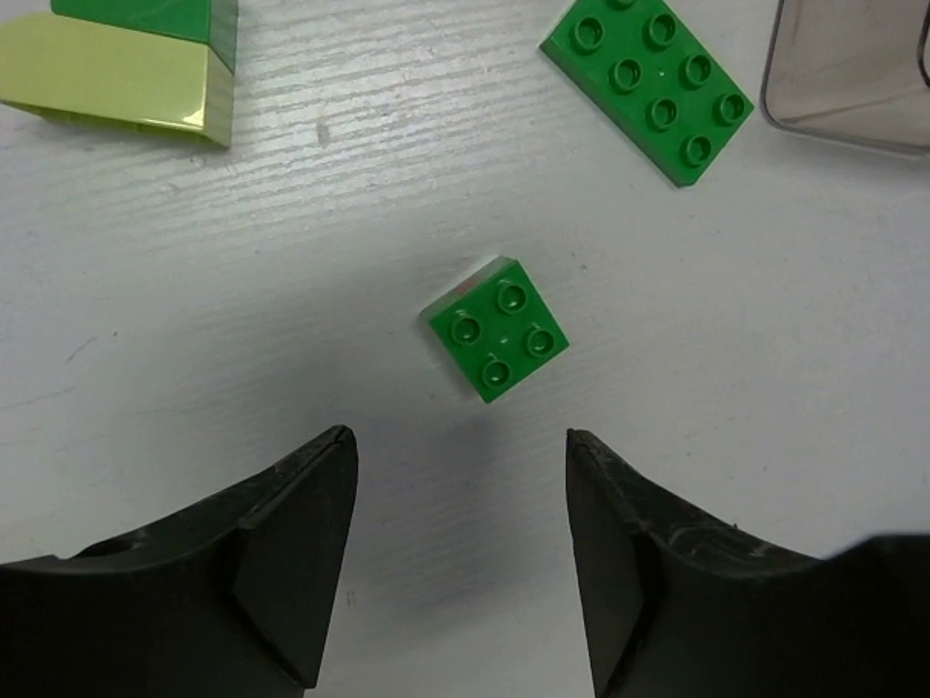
Input: Suppose a calibration error shifted a marker from the yellow-green lego at (66, 68) to the green lego at (634, 57). In which direction is the shift, right or left?
Output: right
Input: Would the green lego at (634, 57) appear on the left or right if this photo were shown mirrored?
Output: left
Input: Which way should the camera pan to push the yellow-green lego at (66, 68) out of the frame as quickly as possible: left or right?
Output: right
